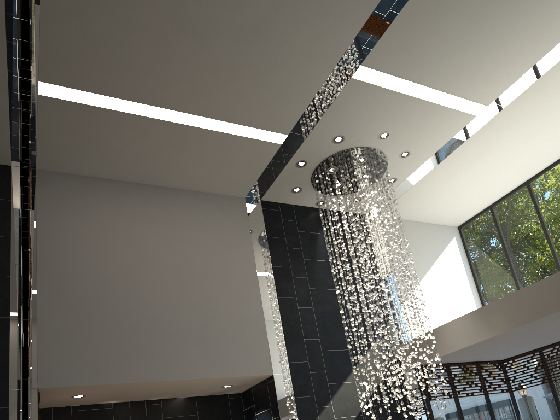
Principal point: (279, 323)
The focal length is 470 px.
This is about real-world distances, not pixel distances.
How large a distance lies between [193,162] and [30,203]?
233cm

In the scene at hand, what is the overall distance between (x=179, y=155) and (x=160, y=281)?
1.85 m

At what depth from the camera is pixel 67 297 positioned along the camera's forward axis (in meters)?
6.22

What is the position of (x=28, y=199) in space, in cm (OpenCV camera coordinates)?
(-343, -169, 643)

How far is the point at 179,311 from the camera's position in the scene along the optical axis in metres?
6.87

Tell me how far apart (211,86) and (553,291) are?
17.0 ft

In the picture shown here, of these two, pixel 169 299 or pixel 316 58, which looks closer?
pixel 316 58

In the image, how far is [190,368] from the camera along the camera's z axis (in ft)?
21.8

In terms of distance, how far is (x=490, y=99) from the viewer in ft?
22.3

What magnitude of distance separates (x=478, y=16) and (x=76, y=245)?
18.9ft

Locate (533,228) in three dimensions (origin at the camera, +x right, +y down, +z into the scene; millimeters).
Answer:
(4870, -1814, 9060)

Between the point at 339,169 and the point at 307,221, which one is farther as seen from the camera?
the point at 307,221

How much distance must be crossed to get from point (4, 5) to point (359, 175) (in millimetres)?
5034

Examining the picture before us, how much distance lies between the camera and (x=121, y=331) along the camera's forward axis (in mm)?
6384

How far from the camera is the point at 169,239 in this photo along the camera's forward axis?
7202 millimetres

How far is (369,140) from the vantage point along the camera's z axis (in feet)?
23.7

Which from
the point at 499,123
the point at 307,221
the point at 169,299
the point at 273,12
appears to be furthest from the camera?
the point at 307,221

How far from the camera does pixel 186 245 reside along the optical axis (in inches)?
288

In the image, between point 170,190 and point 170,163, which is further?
point 170,190

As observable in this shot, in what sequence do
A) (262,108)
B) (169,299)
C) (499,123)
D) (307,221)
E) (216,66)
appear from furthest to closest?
(307,221) → (499,123) → (169,299) → (262,108) → (216,66)

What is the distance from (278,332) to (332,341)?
101cm

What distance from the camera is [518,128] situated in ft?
24.7

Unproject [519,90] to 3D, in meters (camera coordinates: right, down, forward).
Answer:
(3.40, -3.31, 6.70)
